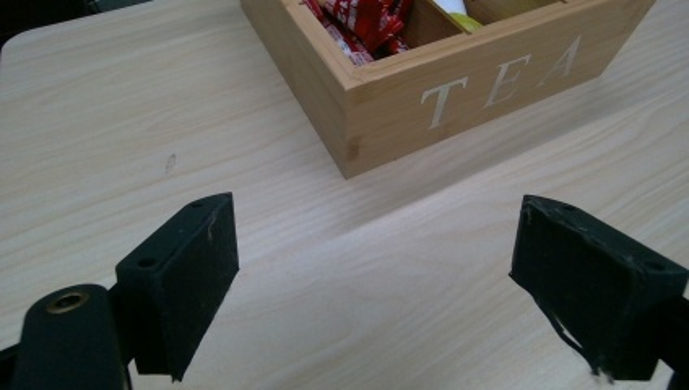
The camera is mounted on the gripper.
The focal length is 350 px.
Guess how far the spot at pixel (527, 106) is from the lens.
26.2 centimetres
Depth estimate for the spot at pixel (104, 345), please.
5.2 centimetres
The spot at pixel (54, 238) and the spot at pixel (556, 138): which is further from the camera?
the spot at pixel (556, 138)
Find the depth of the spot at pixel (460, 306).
18.4 centimetres
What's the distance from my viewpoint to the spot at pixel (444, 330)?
17.8 centimetres
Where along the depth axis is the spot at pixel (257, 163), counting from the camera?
23.8 centimetres
